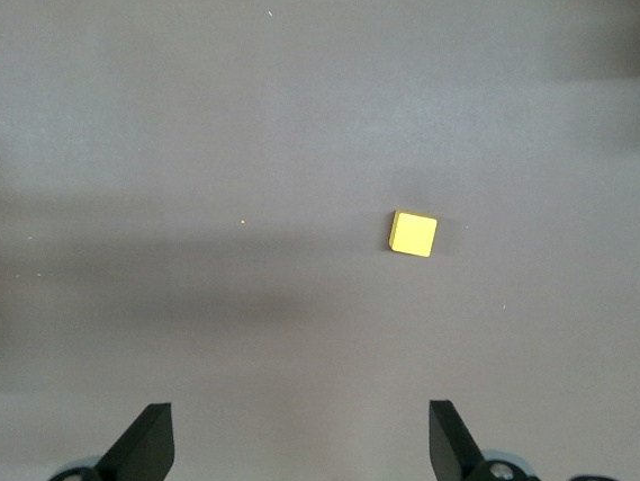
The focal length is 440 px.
### Can you see the block? Answer in JSON.
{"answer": true}

